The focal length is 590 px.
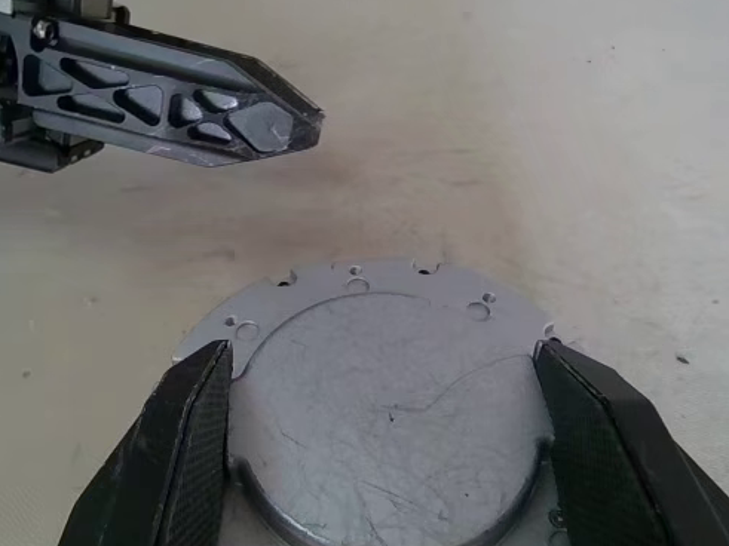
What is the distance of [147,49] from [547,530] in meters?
0.139

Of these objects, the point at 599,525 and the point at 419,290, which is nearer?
the point at 599,525

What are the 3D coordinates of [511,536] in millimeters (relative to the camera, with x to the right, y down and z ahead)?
(22, 39, 89)

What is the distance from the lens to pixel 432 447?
0.093 meters

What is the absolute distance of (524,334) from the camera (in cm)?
11.1

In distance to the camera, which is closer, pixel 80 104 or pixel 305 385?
pixel 305 385

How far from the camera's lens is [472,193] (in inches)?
7.80

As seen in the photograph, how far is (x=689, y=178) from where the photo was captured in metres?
0.192

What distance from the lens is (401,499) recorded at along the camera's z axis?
0.087 metres

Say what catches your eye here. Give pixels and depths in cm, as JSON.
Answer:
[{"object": "grey round metal disc", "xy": [389, 422], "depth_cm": 9.6}]

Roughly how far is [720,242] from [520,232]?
5.4 cm

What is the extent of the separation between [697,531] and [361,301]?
0.065m

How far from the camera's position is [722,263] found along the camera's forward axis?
165mm

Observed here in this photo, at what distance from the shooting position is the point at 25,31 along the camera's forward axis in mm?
140

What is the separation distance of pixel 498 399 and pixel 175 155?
11.1 cm

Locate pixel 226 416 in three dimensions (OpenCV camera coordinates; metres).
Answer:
(-0.023, 0.024, 0.095)

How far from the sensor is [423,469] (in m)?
0.090

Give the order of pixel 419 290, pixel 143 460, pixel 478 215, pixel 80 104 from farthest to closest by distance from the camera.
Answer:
pixel 478 215 > pixel 80 104 > pixel 419 290 > pixel 143 460
